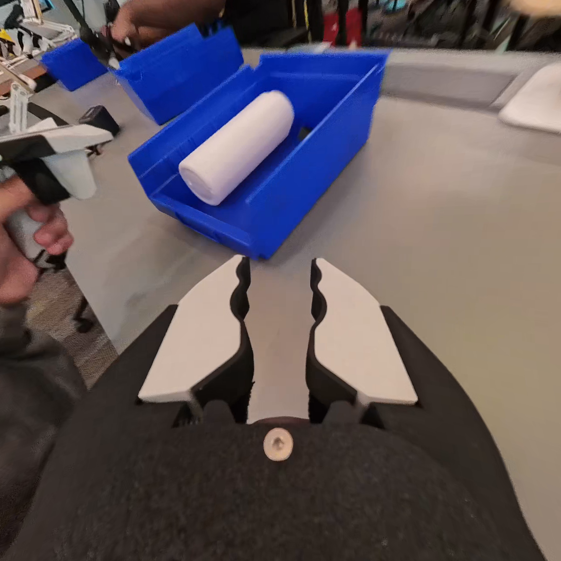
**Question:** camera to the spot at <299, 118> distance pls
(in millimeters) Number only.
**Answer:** 419

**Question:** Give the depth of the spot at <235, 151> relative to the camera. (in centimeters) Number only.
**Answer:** 33.4

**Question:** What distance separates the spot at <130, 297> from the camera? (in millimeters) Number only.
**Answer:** 317

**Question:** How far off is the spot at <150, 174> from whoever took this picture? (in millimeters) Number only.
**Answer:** 323

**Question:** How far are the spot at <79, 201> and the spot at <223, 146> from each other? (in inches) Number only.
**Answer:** 14.2

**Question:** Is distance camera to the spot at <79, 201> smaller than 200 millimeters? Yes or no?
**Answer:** No.

